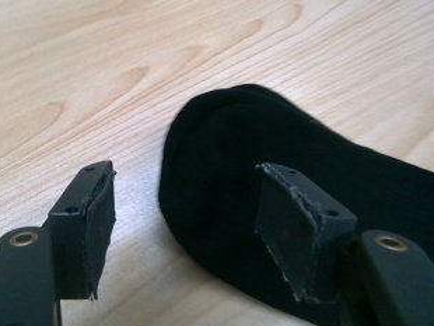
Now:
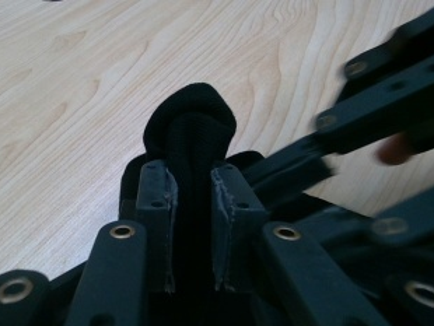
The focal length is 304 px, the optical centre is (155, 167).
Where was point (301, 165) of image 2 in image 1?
moved
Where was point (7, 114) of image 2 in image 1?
[193, 13]
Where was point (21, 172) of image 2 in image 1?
[206, 82]
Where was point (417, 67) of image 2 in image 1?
moved
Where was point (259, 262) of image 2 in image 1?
on the gripper
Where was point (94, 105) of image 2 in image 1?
[295, 33]
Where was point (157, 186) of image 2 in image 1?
on the gripper
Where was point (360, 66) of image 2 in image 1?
moved
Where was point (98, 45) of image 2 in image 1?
out of view
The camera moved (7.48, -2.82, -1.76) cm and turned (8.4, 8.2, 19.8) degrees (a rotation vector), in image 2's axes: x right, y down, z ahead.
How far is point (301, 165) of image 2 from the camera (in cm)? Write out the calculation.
In image 1: it moved, so can't triangulate
Depth by eye ~ 10.3 cm
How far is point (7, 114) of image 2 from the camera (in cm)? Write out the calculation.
In image 1: (193, 13)
Lens distortion: small
With the camera's turn undone = (193, 13) rotated by (-8.4, -8.2, -19.8) degrees = (105, 68)
Shift in x = 105 - 7 = 98 px
Pixels from centre = 105 - 155 = -50 px
Depth = (focal length * move right - pixels from centre * move ahead) / shift = (304 * 7.48 - (-50) * (-1.76)) / 98 = (2273.92 - 88) / 98 = 2185.92 / 98 = 22.3 cm
